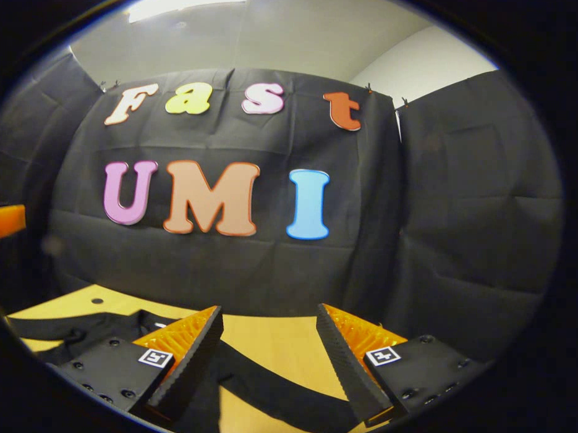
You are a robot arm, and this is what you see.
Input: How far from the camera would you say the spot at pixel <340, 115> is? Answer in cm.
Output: Close to 90.5 centimeters.
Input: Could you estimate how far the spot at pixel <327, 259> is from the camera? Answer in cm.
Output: Roughly 78.3 centimeters.
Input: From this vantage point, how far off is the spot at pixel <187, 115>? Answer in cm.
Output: Roughly 73.5 centimeters from the viewpoint.
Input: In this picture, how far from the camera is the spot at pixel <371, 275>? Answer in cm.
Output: Estimated at 83.3 centimeters.
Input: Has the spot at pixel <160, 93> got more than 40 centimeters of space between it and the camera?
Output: yep
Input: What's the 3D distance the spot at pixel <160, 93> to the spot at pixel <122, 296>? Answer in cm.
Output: That's roughly 114.1 centimeters.
